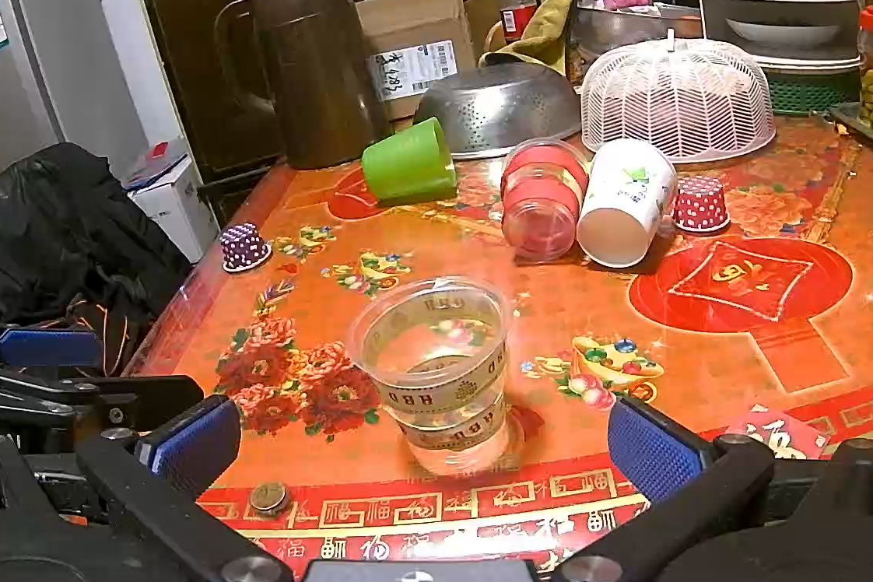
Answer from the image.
If someone at the camera is told to take the rightmost of the two, which do they pick, the matt white paper cup located at <629, 195> or the glossy brown plastic jug located at <305, 29>?
the matt white paper cup
After mirroring the image left-to-right, which would appear higher, the glossy brown plastic jug located at <305, 29> or the green cup located at <408, 166>?
the glossy brown plastic jug
If this picture were rotated 180 degrees, would the matt white paper cup located at <629, 195> end up to the right or left of the green cup located at <408, 166>?
left
